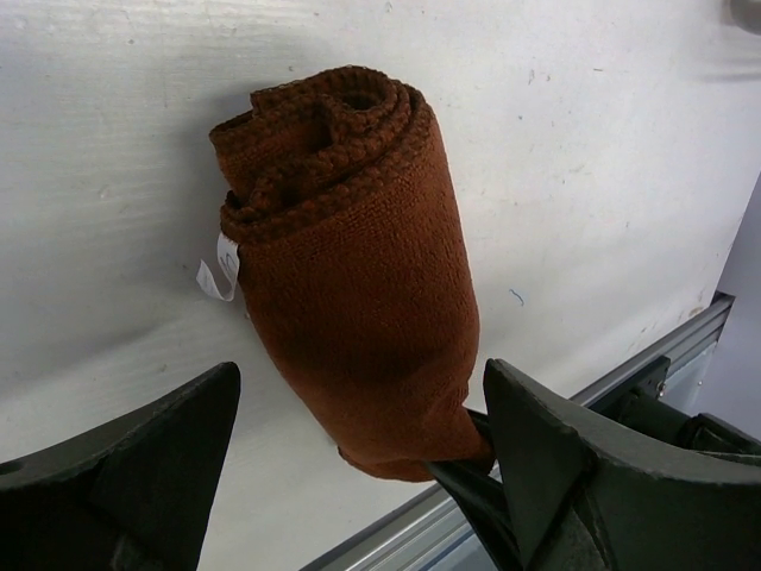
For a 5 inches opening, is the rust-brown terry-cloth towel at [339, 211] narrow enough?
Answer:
yep
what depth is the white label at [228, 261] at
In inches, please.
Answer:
5.2
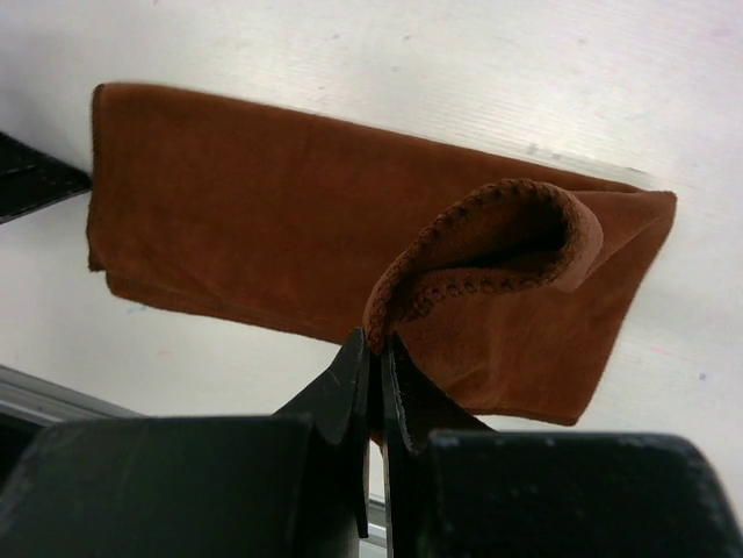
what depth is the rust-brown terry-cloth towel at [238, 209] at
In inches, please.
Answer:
11.9
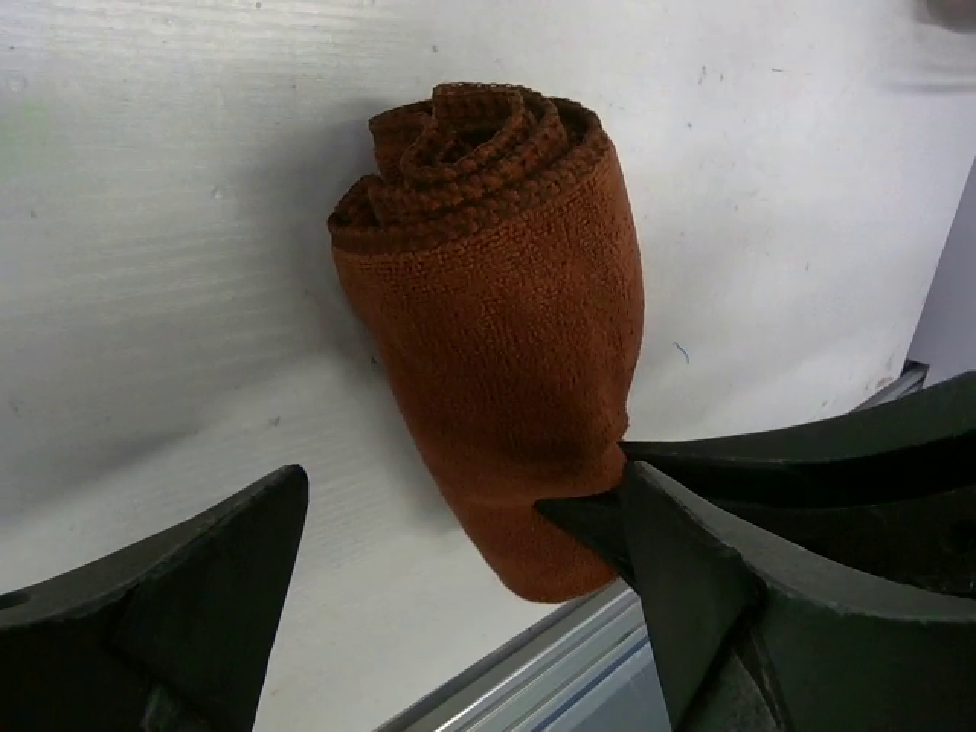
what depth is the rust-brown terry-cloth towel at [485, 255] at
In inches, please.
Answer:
5.0
